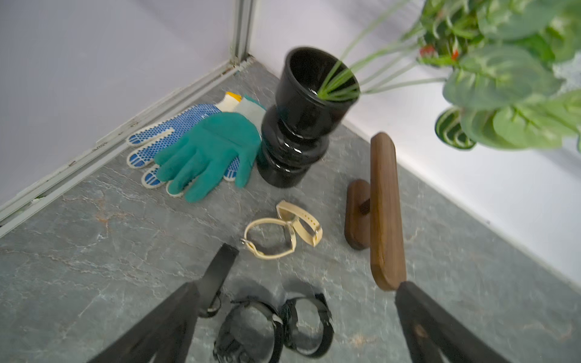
Prompt: Measure how far the blue-dotted glove at [169, 128] and pixel [115, 286] are from each other. Report lengths in centimetres.
Response: 21.3 cm

Prompt: Please give distance of the green glove at [208, 154] from pixel [519, 210]. Report lengths in centimetres.
Response: 68.5 cm

Prompt: Answer this for the image: pixel [468, 244] closer to the camera than the green glove at [208, 154]? Yes or no?
Response: no

Prompt: How far into the scene is pixel [115, 286], counting from the camera (centimetres)?
Response: 22.5 cm

Prompt: How far back is pixel [519, 210] relative to pixel [108, 212], as seen by the camera (centimetres)?
Response: 21.8 cm

Prompt: camera-to-pixel [320, 84] minus camera-to-pixel [150, 331] (centimetres)?
Response: 20.7 cm

Prompt: How do the blue-dotted glove at [169, 128] and pixel [169, 236] compare, which is closer to the camera?
Response: pixel [169, 236]

Prompt: Give me the direct distance from pixel [468, 244] to pixel [108, 212]. Report lengths in centimetres.
Response: 64.8 cm

